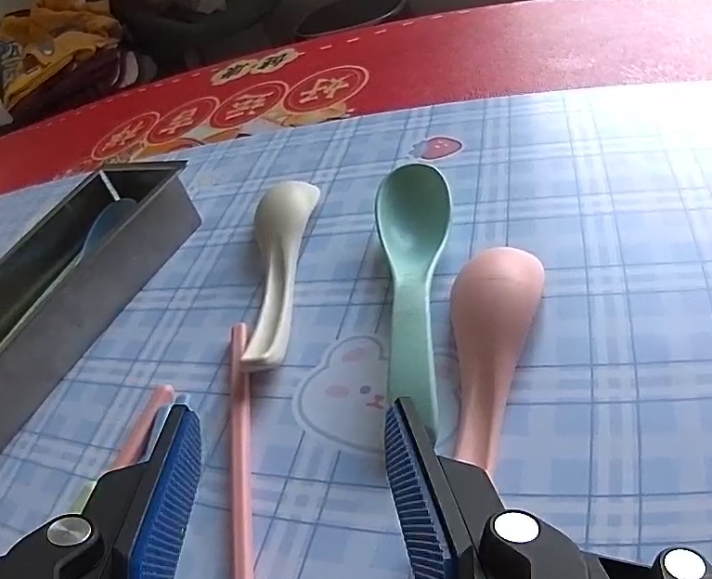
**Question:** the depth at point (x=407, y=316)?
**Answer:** Somewhere near 8.1 inches.

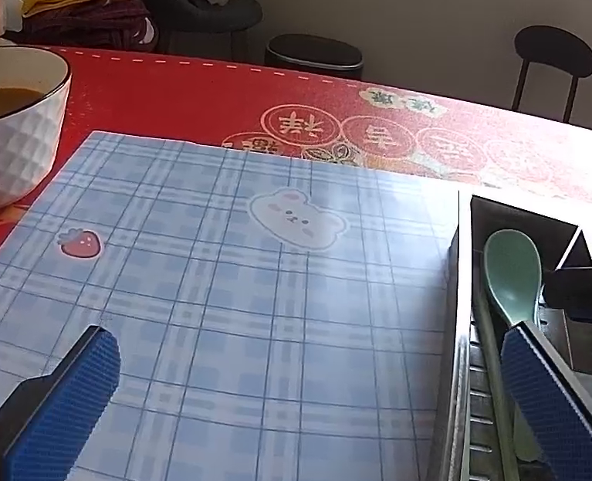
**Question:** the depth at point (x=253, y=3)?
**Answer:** Somewhere near 38.9 inches.

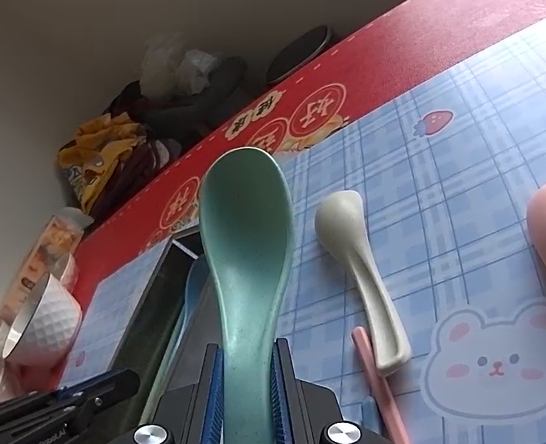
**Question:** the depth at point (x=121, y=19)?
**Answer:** Somewhere near 44.8 inches.

